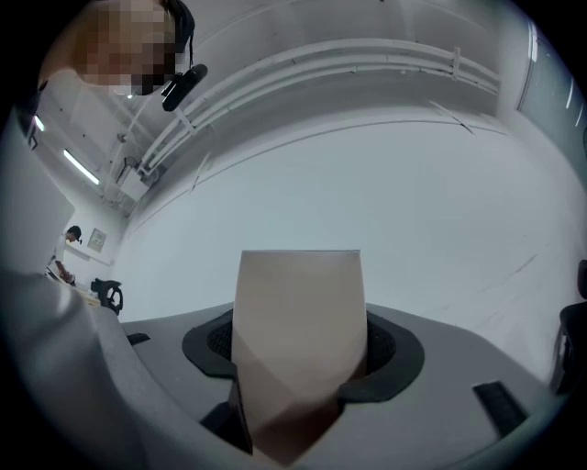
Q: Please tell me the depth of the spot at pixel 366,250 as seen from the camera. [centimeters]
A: I'd say 42.5cm.
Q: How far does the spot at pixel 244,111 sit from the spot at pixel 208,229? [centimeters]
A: 177.8cm
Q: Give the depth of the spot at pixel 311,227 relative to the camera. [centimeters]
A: 52.7cm from the camera.
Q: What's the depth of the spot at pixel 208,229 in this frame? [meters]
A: About 0.737m from the camera.
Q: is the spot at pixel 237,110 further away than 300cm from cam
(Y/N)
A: N
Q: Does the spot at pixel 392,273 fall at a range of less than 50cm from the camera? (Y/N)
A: Y
